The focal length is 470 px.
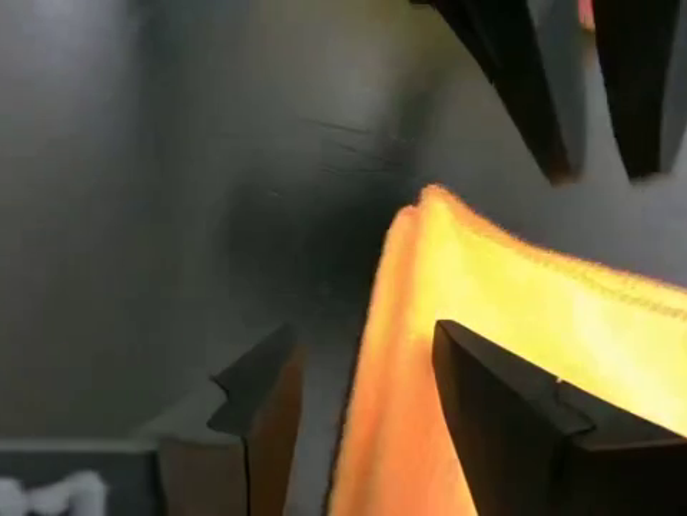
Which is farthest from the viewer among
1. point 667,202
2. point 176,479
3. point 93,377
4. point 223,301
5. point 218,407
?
point 667,202

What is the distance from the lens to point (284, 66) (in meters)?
0.21

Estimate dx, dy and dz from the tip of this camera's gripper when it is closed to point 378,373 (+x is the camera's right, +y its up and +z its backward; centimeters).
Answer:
(0.4, -1.3, -2.2)

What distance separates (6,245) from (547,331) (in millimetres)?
168

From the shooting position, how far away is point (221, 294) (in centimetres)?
13.8

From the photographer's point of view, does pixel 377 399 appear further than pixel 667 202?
No

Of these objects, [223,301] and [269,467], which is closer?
[269,467]

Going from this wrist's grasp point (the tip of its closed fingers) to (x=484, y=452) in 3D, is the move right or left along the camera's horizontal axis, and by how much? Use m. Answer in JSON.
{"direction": "right", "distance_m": 0.019}

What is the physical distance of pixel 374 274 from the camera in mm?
154

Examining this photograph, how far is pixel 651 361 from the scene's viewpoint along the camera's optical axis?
15.5cm

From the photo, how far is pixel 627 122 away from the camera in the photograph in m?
0.12

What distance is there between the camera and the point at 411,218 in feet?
0.55

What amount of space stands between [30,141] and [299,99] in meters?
0.10

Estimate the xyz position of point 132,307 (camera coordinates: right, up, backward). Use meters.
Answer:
(-0.060, -0.014, -0.129)

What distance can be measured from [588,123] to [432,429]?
0.596 ft

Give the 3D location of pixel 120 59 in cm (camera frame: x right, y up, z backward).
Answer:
(-9.3, 8.3, -18.9)

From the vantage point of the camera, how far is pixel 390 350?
0.14 meters

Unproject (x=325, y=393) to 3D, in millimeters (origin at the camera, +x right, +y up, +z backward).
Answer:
(-5, -37, -128)

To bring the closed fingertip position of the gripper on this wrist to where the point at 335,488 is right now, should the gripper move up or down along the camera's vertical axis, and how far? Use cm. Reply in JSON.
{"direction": "down", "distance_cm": 3.7}

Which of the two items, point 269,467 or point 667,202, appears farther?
point 667,202

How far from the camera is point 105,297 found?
0.13 meters

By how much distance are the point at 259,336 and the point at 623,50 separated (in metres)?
0.13

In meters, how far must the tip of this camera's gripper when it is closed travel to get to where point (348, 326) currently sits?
0.03

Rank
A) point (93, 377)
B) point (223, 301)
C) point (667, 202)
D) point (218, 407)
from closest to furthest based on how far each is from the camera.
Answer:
point (218, 407) → point (93, 377) → point (223, 301) → point (667, 202)

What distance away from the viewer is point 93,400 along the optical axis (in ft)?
0.37

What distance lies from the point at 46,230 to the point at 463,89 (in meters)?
0.19

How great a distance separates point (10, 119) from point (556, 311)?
200 mm
